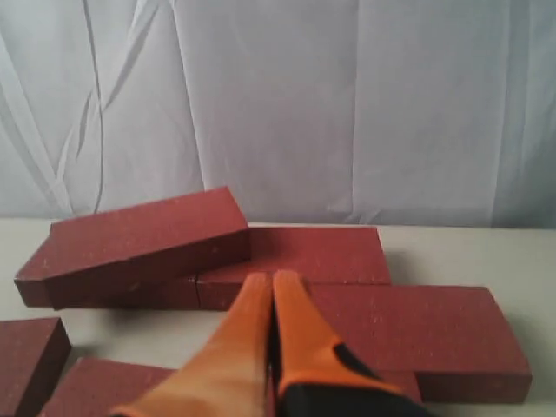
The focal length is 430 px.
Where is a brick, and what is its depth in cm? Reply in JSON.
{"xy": [97, 256], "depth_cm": 51.4}
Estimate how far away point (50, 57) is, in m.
0.66
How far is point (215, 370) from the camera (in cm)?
7.1
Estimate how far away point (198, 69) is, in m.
0.64
